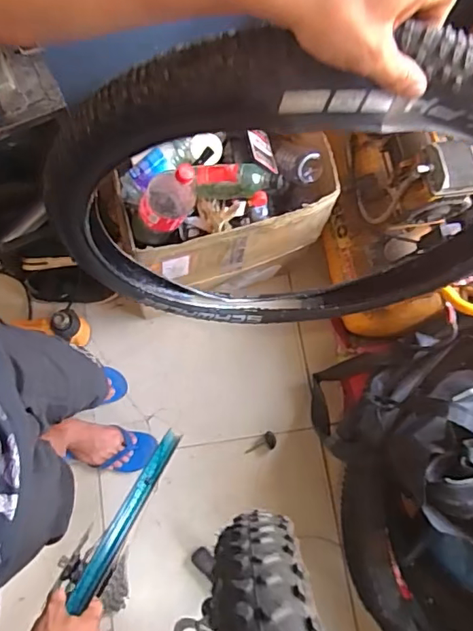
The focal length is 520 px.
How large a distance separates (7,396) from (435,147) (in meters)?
0.851

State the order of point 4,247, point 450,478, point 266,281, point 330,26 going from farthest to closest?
point 266,281, point 4,247, point 450,478, point 330,26

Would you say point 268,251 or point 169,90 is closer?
point 169,90

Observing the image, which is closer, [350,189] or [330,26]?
[330,26]

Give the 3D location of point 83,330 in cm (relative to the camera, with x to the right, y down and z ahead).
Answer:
(-40.6, 3.6, 134.0)

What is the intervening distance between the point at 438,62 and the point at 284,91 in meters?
0.106

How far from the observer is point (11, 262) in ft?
4.362

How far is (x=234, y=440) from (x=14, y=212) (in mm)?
887

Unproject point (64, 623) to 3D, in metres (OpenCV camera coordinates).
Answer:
(-0.206, 0.361, 0.629)

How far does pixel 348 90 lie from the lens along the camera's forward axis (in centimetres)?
36.5

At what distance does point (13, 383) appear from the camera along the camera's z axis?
25.04 inches

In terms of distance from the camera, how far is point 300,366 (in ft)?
4.709

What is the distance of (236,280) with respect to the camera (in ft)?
4.157

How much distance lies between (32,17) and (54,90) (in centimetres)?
52.9

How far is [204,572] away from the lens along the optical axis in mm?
1293

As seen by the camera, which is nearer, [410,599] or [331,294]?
[331,294]

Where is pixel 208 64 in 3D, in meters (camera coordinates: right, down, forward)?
(-0.021, -0.189, 0.370)

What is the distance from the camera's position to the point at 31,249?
1.309 meters

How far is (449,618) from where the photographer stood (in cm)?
104.5

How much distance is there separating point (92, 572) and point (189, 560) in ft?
2.225

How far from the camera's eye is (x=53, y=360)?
0.752 m

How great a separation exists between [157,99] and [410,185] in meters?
0.766

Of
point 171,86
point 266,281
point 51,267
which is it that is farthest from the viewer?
point 266,281
